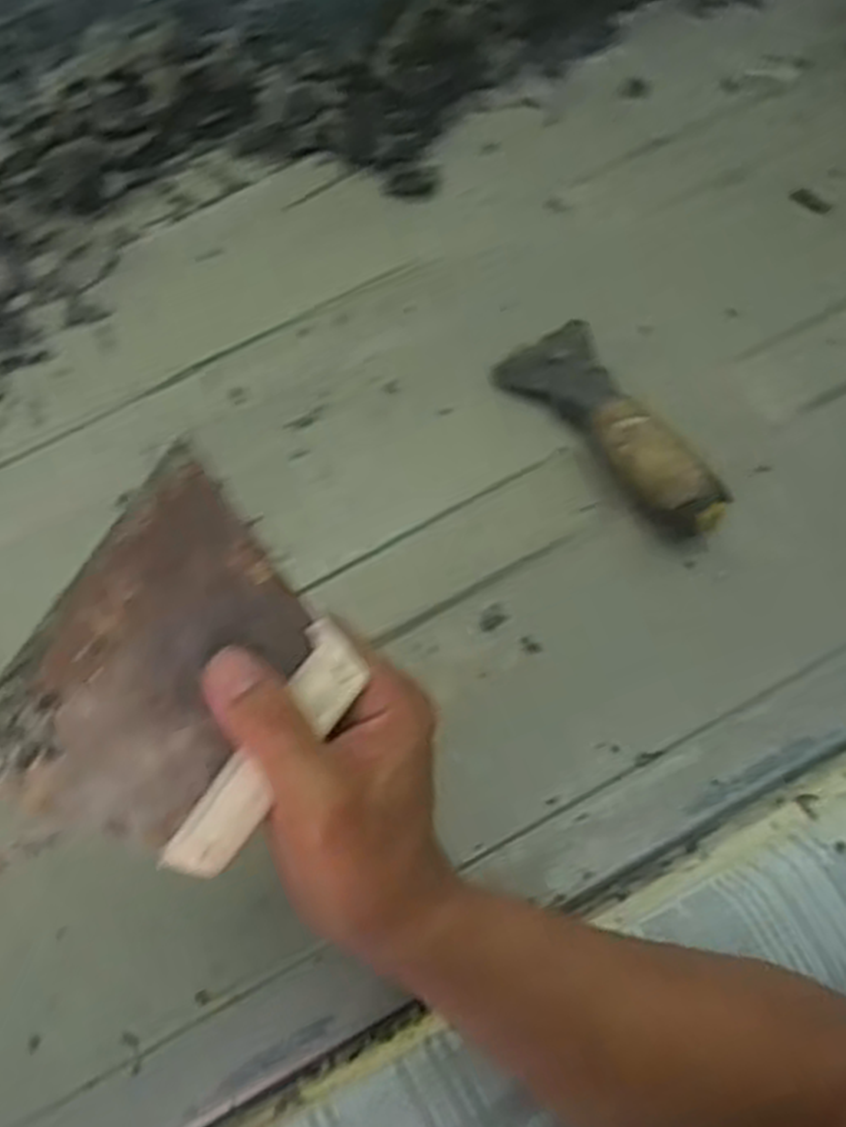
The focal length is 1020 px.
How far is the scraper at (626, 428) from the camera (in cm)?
53.2
